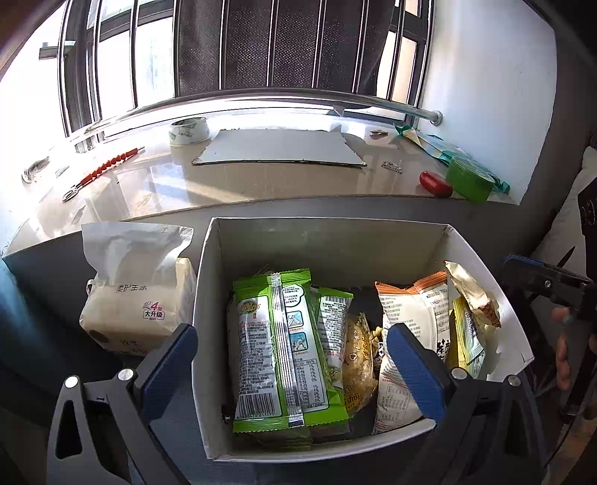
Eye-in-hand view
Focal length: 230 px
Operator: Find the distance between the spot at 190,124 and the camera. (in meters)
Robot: 0.371
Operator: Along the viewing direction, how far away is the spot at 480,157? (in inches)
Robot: 19.3
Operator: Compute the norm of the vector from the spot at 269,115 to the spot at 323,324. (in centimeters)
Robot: 60.3
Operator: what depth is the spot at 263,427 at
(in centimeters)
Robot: 12.4
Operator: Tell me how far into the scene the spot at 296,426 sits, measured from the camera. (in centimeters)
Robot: 12.4
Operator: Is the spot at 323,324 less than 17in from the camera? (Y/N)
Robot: Y
